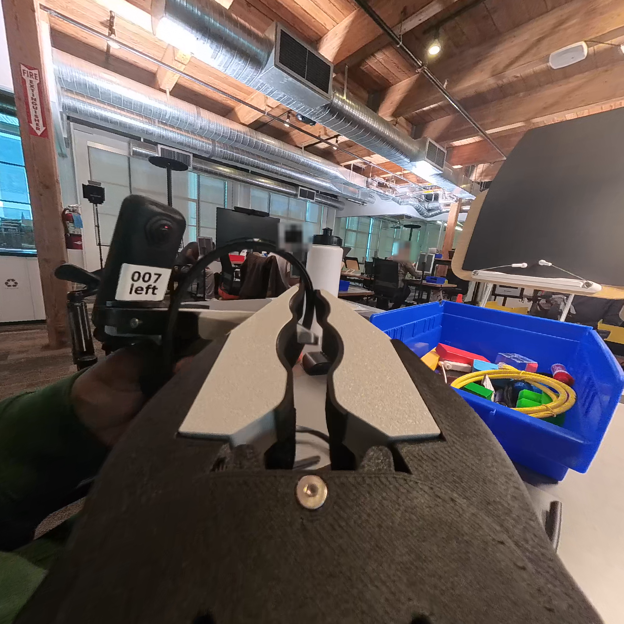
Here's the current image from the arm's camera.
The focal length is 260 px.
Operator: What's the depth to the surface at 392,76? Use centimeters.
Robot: 352.0
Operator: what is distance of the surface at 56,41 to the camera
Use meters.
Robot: 3.372
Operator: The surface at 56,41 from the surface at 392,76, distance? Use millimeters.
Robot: 4384
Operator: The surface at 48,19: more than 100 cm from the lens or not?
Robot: Yep
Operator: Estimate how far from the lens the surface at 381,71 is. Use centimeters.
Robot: 345.3
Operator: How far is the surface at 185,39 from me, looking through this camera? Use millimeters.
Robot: 2086
